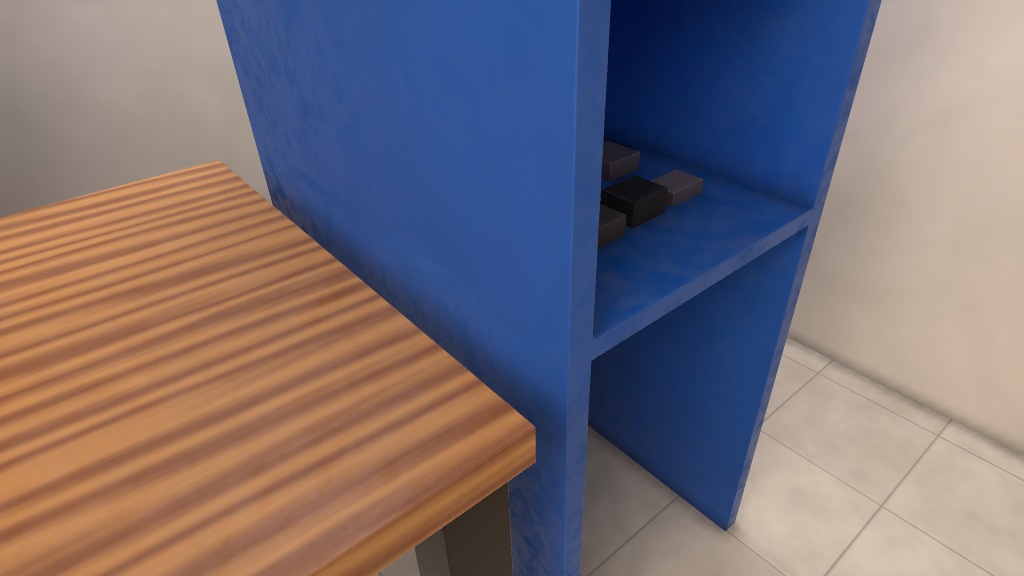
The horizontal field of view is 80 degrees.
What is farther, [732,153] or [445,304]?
[732,153]

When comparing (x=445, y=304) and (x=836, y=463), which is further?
(x=836, y=463)

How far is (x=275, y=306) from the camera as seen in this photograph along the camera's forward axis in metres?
0.74

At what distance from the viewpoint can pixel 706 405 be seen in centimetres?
117.0

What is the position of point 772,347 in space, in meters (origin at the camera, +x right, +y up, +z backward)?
(0.426, -0.097, -0.998)

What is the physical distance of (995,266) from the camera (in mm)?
1309

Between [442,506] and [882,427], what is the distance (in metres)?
1.38

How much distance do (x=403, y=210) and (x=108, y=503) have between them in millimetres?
433

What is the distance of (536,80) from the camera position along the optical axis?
49.1 centimetres

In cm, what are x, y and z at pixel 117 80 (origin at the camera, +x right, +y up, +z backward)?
(-99.5, 52.3, -153.8)

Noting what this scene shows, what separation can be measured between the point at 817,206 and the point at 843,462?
0.82 m

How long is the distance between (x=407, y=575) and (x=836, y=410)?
3.648 feet

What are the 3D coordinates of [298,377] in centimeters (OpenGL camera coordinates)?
(-22.2, -9.3, -63.3)

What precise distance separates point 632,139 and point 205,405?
30.81 inches

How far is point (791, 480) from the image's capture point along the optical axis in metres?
1.37

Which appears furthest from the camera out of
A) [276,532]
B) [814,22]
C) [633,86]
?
[633,86]

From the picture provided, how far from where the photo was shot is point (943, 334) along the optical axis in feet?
4.74

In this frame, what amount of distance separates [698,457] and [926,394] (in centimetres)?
72.4

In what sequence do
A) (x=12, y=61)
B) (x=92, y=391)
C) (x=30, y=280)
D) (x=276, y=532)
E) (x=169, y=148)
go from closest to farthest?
(x=276, y=532) → (x=92, y=391) → (x=30, y=280) → (x=12, y=61) → (x=169, y=148)

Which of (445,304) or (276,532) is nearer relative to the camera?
(276,532)

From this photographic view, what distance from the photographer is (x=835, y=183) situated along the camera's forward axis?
150.8 cm

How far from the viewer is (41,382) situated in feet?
2.10

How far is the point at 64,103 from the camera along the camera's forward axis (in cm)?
148.9
